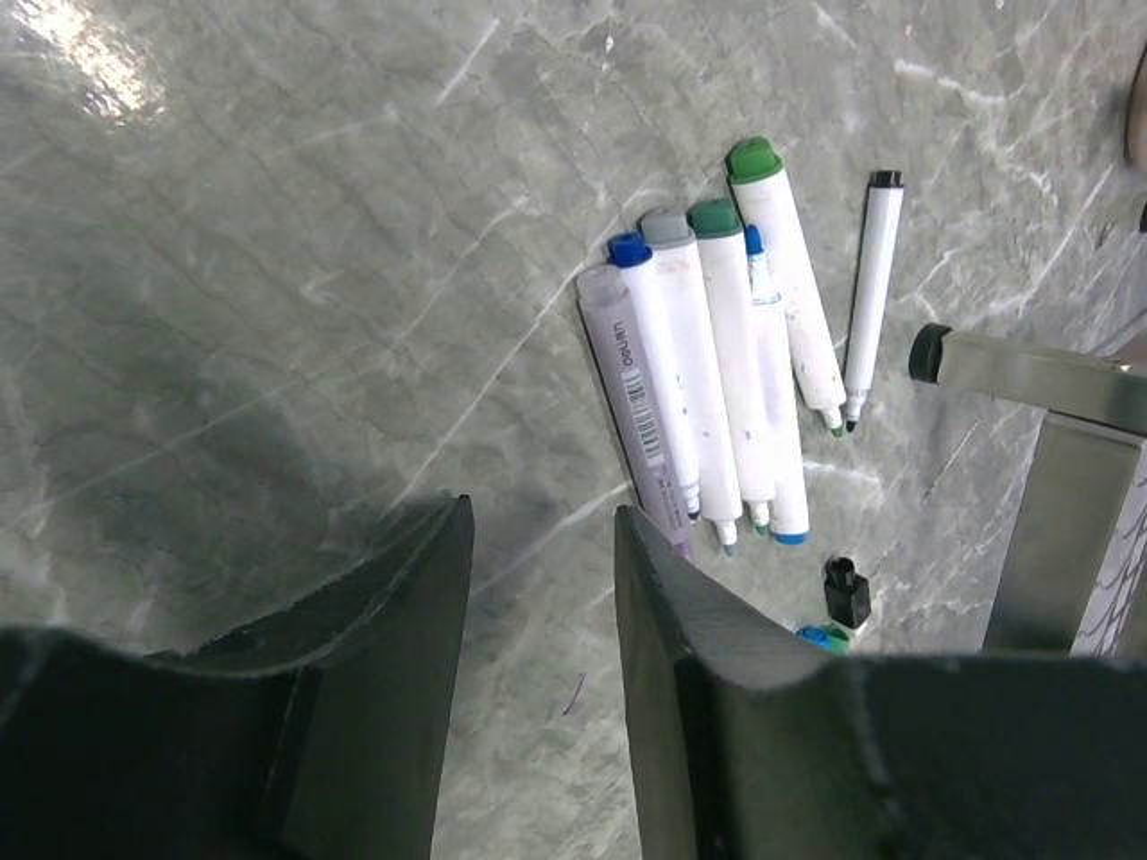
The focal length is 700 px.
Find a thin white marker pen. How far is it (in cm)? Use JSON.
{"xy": [886, 189], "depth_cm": 21.5}
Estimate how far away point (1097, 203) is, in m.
0.355
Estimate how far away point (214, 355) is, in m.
0.115
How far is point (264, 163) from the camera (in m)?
0.111
